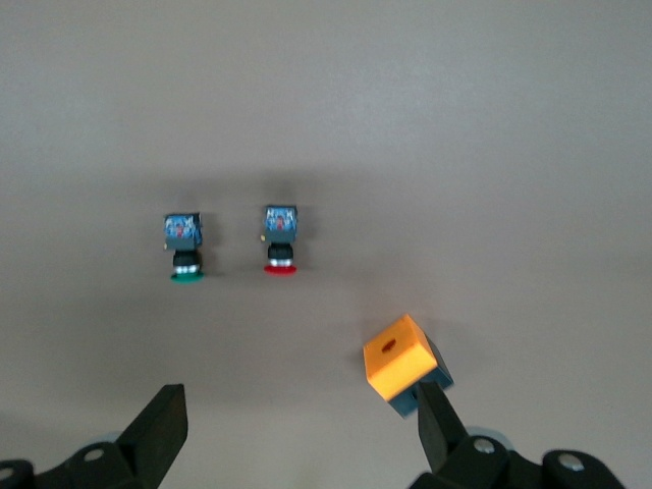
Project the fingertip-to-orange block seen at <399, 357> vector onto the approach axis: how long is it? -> 9.8 in
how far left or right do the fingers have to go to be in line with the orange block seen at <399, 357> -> 3.5 in right
